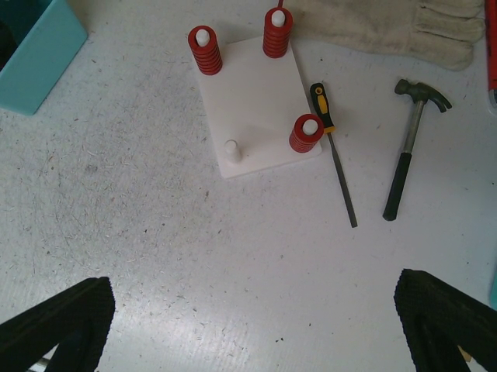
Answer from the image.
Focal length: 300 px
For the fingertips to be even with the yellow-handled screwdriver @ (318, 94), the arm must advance 29.6 cm.
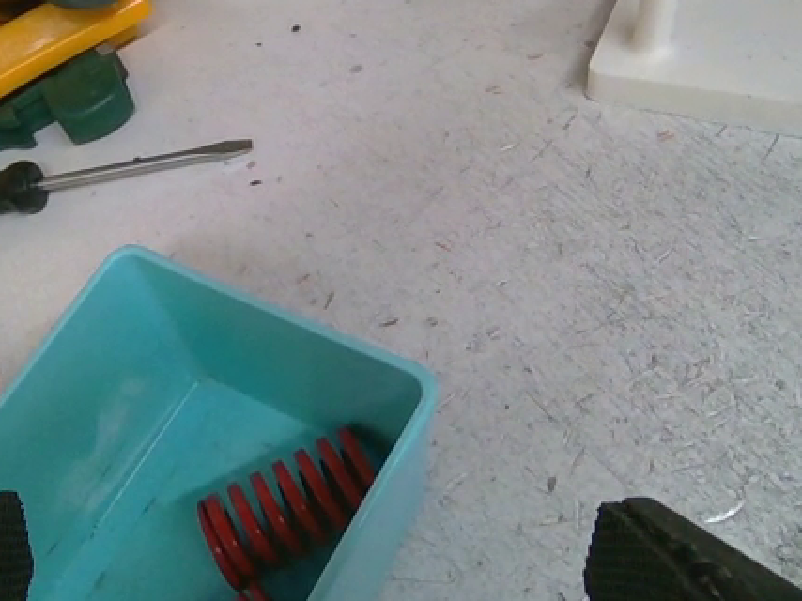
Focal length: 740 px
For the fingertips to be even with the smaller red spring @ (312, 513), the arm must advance 8.9 cm.
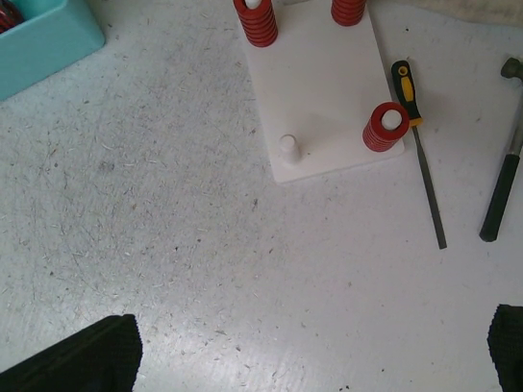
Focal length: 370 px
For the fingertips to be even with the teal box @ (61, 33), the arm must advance 27.3 cm.
